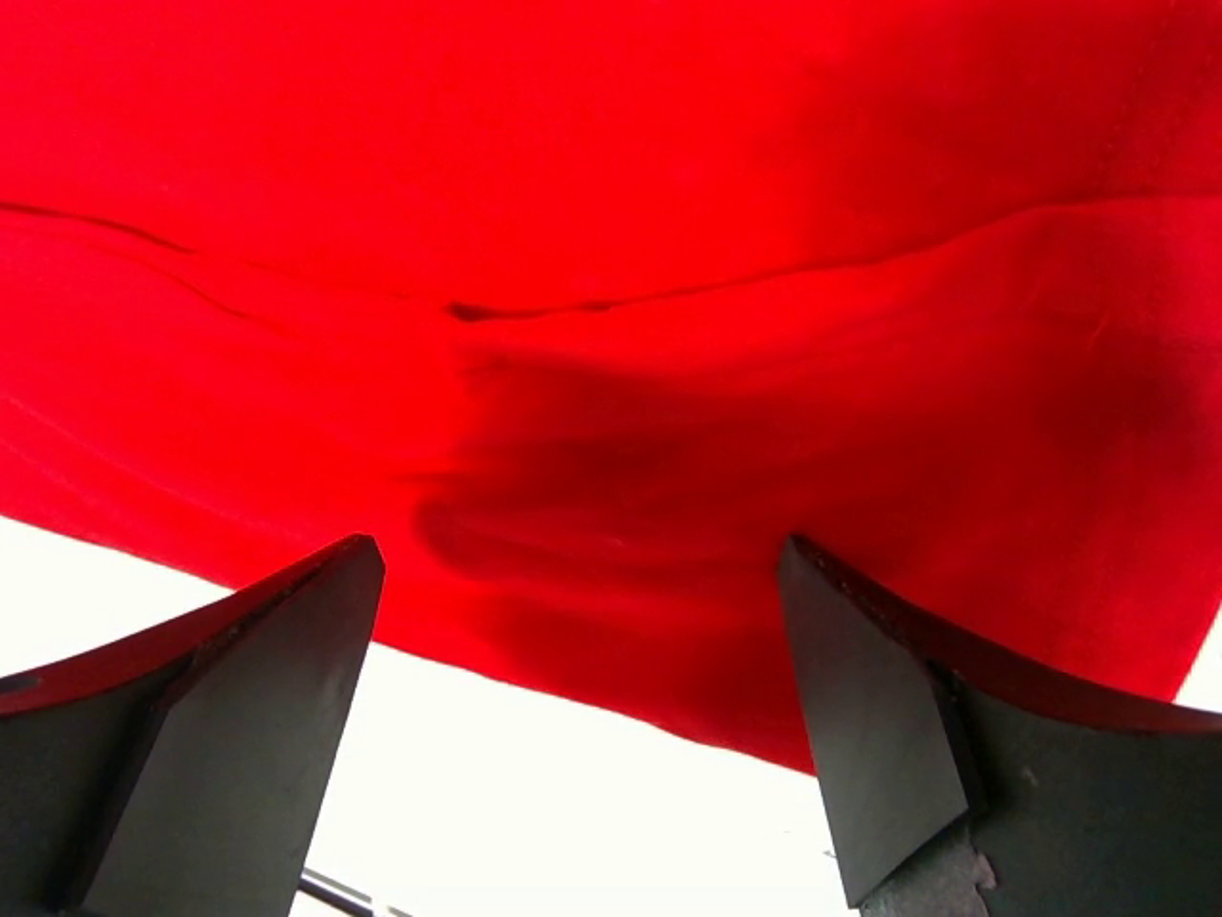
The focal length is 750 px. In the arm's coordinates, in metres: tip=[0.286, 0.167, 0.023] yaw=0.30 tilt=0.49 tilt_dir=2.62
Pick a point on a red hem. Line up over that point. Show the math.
Red hem: pixel (632, 480)
Spot straight below the gripper: (601, 520)
Error right in the picture: about 0.007 m
Error up in the picture: about 0.012 m
Picture right, in the arm's axes = (cos(yaw), sin(yaw)) = (cos(0.30), sin(0.30)) = (0.955, 0.296)
Picture up, in the arm's axes = (-sin(yaw), cos(yaw)) = (-0.296, 0.955)
Move = error right * picture right + error up * picture up = 0.007 * (0.955, 0.296) + 0.012 * (-0.296, 0.955) = (0.003, 0.014) m
Goal = tip + move = (0.286, 0.167) + (0.003, 0.014) = (0.289, 0.181) m
Length of the move = sqrt(0.003^2 + 0.014^2) = 0.014 m
Lined up before moving (within 0.02 m)? 0.014 < 0.02, so yes
